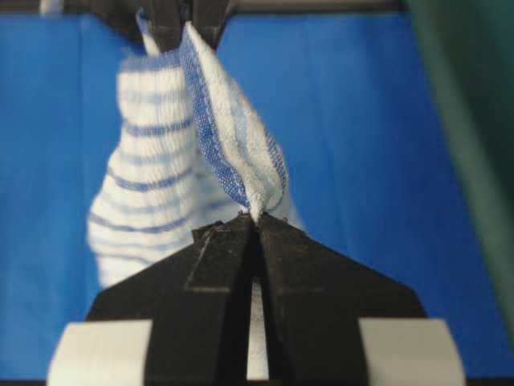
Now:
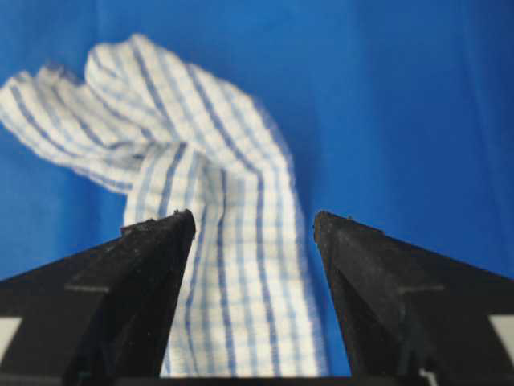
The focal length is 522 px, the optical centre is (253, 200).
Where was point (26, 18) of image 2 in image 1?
[29, 200]
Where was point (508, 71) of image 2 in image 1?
[355, 223]
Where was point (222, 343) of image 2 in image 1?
out of view
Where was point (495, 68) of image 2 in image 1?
[347, 222]
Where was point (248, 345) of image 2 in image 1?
out of view
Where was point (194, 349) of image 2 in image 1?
out of view
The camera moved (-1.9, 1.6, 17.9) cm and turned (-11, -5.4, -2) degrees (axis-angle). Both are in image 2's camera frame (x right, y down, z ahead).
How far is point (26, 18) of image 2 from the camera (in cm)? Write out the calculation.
In image 1: (29, 200)
Lens distortion: small
With the camera's turn undone = (29, 200) rotated by (11, 5.4, 2) degrees = (83, 93)
Shift in y = 93 − 18 = 75 px
Pixels from centre = 93 − 200 = -107 px
Depth = (focal length × move down − pixels from centre × move ahead) ÷ shift = (522 × 1.6 − (-107) × 17.9) ÷ 75 = (835.2 − (-1915.3)) ÷ 75 = 2750.5 ÷ 75 = 36.7 cm
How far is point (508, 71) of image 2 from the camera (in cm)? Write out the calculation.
In image 1: (355, 223)
Lens distortion: small
With the camera's turn undone = (355, 223) rotated by (11, 5.4, 2) degrees = (409, 126)
Shift in x = 409 − 508 = -99 px
Pixels from centre = 409 − 253 = 156 px
Depth = (focal length × move right − pixels from centre × move ahead) ÷ shift = (522 × (-1.9) − 156 × 17.9) ÷ (-99) = (-991.8 − 2792.4) ÷ (-99) = -3784.2 ÷ (-99) = 38.2 cm
